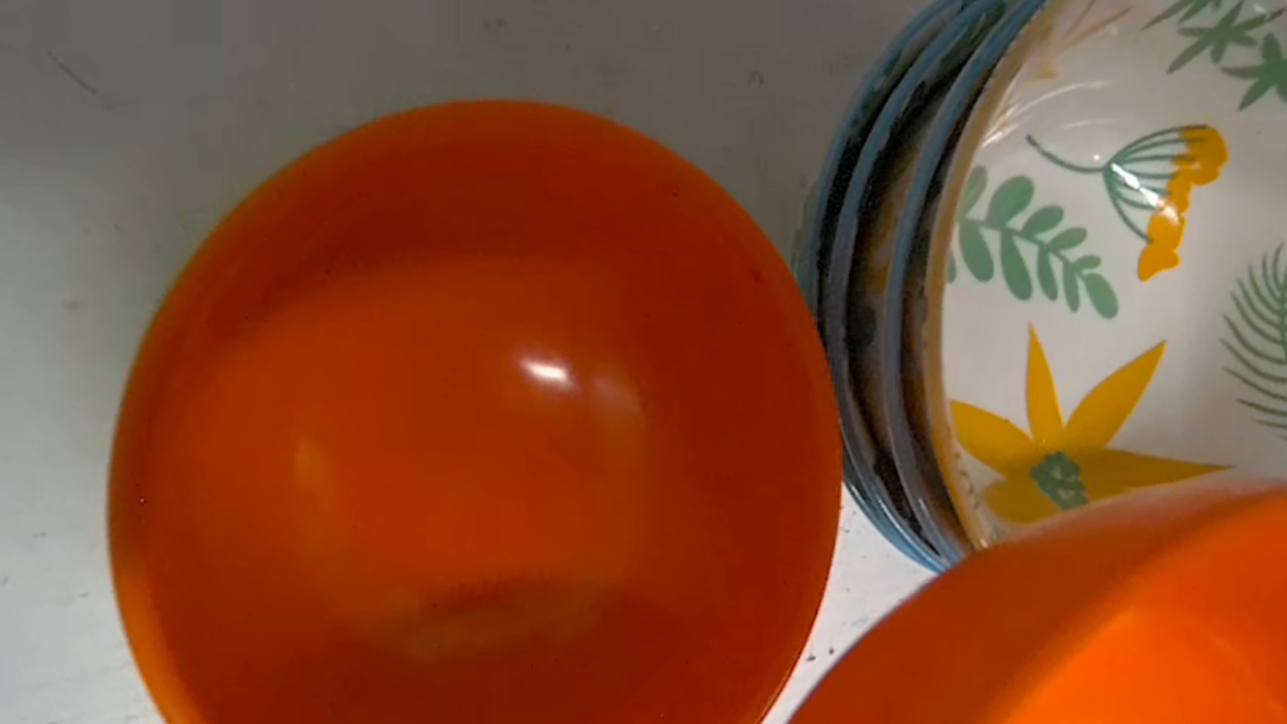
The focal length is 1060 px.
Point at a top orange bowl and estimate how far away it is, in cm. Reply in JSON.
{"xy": [470, 481], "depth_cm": 20.4}
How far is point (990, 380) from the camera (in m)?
0.232
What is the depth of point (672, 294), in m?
0.187
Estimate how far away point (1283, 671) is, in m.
0.135
